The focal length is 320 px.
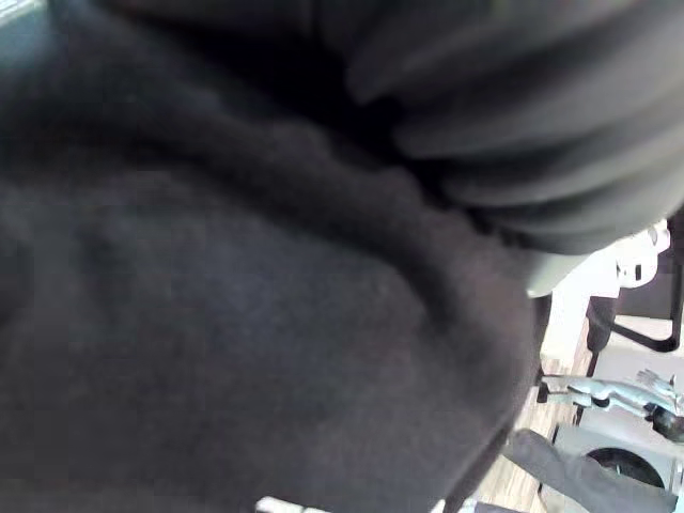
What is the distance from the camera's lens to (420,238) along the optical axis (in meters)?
0.070

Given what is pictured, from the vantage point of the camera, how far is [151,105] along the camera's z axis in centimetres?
6.6

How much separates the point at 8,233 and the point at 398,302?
8.1 centimetres

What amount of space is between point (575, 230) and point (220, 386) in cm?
8.2

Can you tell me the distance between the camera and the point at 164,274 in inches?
2.67

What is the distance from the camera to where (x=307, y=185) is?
69 millimetres

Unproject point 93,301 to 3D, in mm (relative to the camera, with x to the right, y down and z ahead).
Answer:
(-52, 7, 65)

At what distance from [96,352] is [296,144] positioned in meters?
0.057

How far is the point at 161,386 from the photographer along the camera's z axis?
6.5 centimetres

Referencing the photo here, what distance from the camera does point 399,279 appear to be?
7.2 cm

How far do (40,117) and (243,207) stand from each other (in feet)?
0.143

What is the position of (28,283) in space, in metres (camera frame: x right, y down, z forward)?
(-0.063, 0.003, 0.063)

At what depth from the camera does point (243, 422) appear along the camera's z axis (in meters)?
0.067

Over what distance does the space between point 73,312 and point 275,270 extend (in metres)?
0.040

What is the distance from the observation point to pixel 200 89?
0.213 feet

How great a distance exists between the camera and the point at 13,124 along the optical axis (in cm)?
6.4

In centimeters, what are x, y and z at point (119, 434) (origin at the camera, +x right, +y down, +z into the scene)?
(-4.3, 3.1, 6.0)
